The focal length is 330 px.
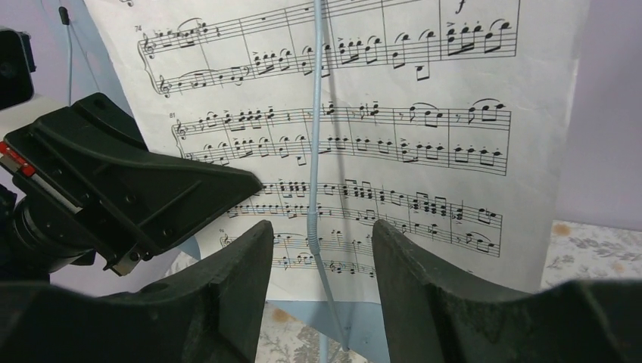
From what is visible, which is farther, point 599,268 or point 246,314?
point 599,268

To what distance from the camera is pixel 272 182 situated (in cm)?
18.8

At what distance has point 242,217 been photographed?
0.208 meters

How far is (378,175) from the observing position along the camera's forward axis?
154mm

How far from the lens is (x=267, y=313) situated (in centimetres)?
72.9

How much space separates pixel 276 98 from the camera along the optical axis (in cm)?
16.0

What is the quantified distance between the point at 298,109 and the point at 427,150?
64 millimetres

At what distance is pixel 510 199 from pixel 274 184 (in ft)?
0.390

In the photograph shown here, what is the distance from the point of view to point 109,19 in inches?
6.40

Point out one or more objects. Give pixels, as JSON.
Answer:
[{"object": "thin wire page holder", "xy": [315, 151]}]

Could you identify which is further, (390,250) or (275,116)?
(275,116)

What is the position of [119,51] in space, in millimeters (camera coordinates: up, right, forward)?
(70, -107, 170)

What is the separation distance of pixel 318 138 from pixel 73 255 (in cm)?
20.3

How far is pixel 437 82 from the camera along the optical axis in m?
0.120

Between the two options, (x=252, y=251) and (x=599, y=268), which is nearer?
(x=252, y=251)

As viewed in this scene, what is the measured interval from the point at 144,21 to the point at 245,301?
148mm

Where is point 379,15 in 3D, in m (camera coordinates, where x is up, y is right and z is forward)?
(0.063, 0.021, 0.121)

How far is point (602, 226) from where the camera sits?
648 mm
